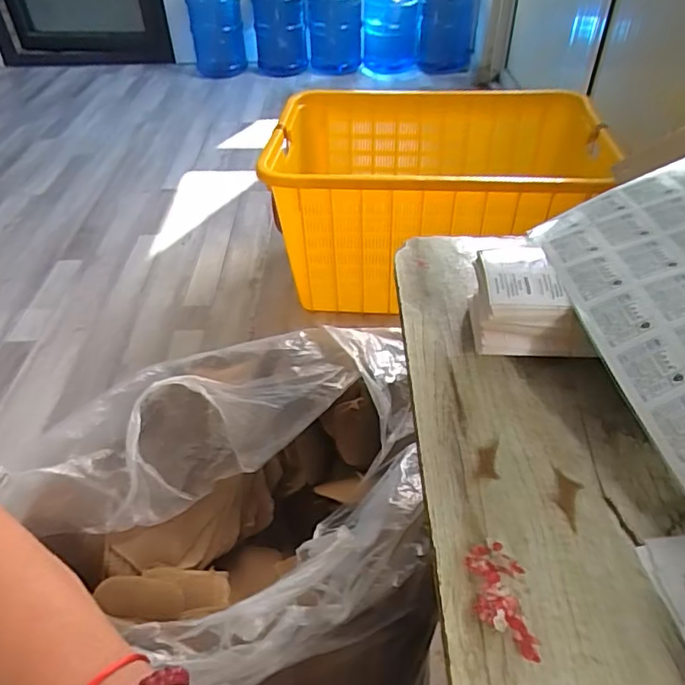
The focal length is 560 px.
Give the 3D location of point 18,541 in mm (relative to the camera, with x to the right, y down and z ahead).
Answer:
(-160, 99, 274)

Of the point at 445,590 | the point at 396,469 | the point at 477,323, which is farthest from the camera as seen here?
the point at 396,469

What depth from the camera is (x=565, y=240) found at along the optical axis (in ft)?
1.617

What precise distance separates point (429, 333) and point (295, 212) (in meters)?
0.773

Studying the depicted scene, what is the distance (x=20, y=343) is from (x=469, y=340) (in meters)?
1.249

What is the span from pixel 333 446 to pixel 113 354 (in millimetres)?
803

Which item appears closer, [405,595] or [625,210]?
[625,210]

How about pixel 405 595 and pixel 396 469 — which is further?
pixel 396 469

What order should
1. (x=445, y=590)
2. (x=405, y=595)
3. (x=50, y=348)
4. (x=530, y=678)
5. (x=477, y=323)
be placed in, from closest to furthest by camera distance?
(x=530, y=678) < (x=445, y=590) < (x=477, y=323) < (x=405, y=595) < (x=50, y=348)

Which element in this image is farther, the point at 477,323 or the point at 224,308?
the point at 224,308

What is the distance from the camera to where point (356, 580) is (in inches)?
20.69

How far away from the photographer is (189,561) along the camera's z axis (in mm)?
668

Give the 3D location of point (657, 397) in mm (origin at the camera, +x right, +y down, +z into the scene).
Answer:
(214, 37, 376)

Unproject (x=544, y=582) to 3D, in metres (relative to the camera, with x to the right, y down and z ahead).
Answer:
(0.130, 0.154, 0.357)

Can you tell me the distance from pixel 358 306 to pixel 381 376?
2.347 ft

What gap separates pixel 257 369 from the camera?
787 mm

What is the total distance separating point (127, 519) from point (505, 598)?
1.546 ft

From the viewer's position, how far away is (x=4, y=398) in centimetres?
125.7

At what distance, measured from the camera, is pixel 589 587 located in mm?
355

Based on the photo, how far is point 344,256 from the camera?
1.308 meters

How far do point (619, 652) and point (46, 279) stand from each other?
1674mm

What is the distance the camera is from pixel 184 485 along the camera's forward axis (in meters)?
0.718

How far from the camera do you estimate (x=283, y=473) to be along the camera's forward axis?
0.770 m
